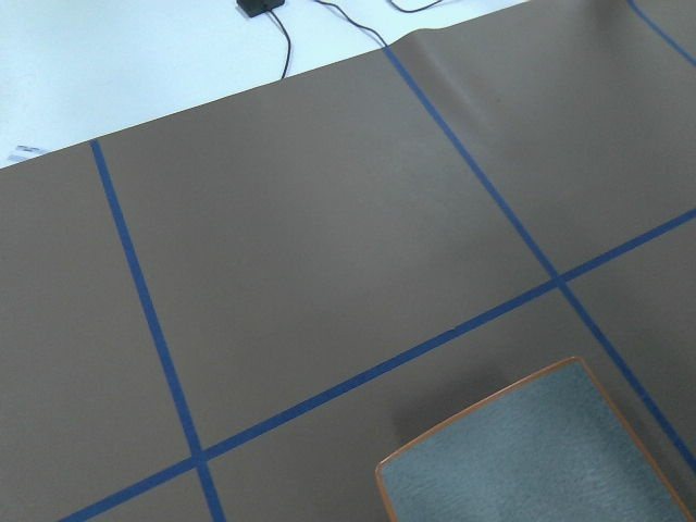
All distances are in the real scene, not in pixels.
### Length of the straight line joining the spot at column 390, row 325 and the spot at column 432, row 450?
approx. 14.2 cm

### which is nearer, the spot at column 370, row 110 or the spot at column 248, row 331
the spot at column 248, row 331

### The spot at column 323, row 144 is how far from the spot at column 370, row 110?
approx. 8.3 cm

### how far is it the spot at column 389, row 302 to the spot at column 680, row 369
approx. 30.3 cm

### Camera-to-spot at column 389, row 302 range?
approx. 53.0 cm

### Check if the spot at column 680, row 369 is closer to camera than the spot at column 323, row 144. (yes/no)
yes

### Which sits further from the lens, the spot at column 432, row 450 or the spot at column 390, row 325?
the spot at column 390, row 325

